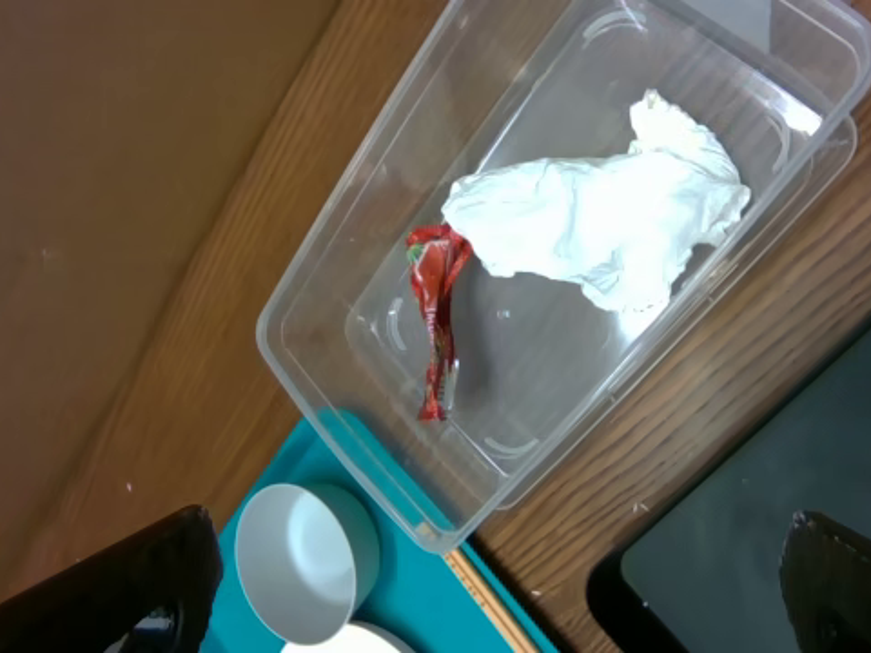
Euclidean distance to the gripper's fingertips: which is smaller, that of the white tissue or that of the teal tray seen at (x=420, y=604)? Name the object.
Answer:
The white tissue
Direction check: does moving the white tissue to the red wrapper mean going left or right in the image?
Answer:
Left
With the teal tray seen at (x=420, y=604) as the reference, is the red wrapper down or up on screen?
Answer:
Up
